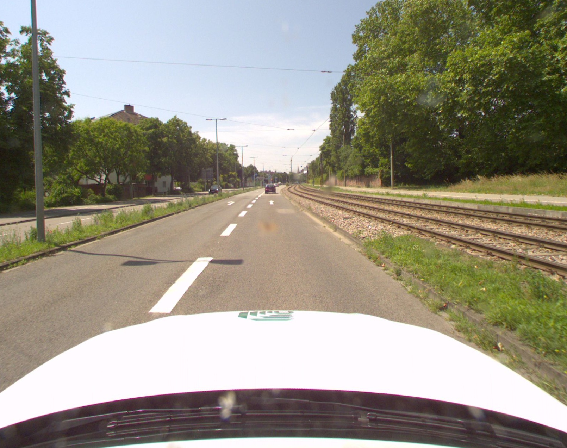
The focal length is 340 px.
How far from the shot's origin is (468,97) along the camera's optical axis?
1023 inches

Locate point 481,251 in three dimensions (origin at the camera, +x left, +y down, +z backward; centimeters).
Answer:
(-372, 48, -686)

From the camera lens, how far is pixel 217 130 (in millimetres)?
36666

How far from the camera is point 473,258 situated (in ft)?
18.2

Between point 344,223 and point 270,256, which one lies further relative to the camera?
point 344,223

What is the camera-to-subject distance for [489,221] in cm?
1087

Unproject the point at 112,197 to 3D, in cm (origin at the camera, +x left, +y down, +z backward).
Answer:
(1945, -291, -3728)

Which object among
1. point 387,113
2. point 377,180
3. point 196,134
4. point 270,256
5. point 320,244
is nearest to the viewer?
point 270,256

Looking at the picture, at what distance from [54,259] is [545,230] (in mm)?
11451

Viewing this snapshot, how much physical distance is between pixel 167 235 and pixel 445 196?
17.9 meters

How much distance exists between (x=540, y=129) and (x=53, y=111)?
1341 inches

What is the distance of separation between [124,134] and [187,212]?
21.1 metres

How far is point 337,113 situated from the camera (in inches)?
2743

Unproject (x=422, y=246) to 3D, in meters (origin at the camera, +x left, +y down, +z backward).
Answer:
(-2.59, 0.38, -6.74)

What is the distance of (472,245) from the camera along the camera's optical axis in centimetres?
716

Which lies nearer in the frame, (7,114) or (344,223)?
(344,223)

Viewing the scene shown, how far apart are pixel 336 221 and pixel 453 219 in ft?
12.5

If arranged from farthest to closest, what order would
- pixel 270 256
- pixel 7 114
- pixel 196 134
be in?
1. pixel 196 134
2. pixel 7 114
3. pixel 270 256

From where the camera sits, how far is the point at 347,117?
69.3 m

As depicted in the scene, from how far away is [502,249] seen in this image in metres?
7.11

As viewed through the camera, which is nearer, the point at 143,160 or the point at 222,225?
the point at 222,225

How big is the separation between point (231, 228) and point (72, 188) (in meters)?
26.6

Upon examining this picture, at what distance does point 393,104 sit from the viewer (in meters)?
31.1
